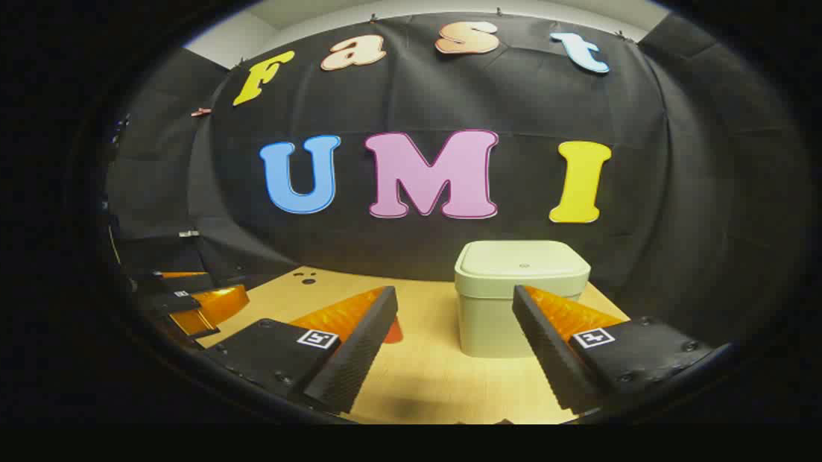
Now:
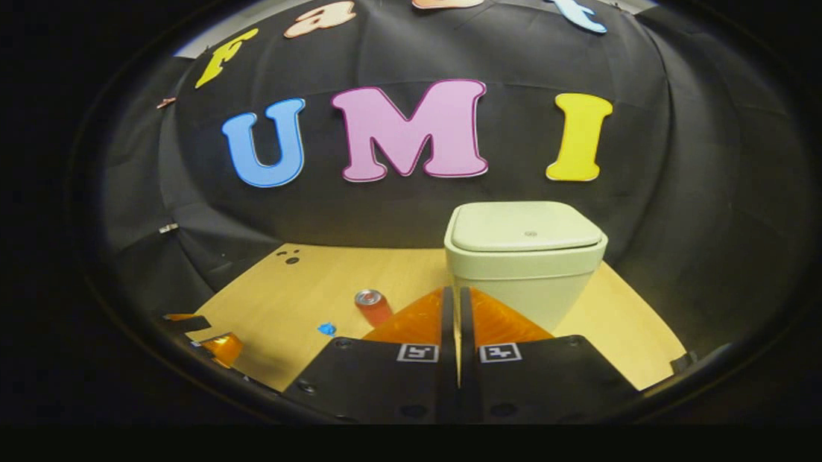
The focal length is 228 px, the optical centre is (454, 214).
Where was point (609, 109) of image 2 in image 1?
[608, 154]
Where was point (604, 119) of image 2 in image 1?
[603, 164]
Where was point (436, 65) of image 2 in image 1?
[456, 113]
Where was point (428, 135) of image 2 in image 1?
[447, 181]
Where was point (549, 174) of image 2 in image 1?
[552, 217]
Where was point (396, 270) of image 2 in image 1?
[407, 297]
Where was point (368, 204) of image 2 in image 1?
[389, 238]
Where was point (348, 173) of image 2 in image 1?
[374, 209]
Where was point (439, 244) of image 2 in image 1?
[448, 276]
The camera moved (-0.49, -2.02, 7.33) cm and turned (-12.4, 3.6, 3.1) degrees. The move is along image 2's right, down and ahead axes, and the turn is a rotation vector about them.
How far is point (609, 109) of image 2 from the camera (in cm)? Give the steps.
Same point in image 1: (608, 154)
Lens distortion: too large to triangulate
Estimated depth ≈ 41.9 cm
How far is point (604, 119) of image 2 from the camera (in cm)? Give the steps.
Same point in image 1: (603, 164)
Lens distortion: too large to triangulate
Estimated depth ≈ 44.0 cm
